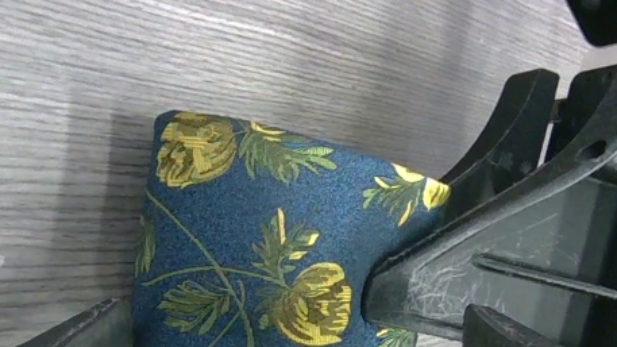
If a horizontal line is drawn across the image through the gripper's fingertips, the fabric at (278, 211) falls above it.
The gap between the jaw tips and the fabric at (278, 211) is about 2.6 cm.
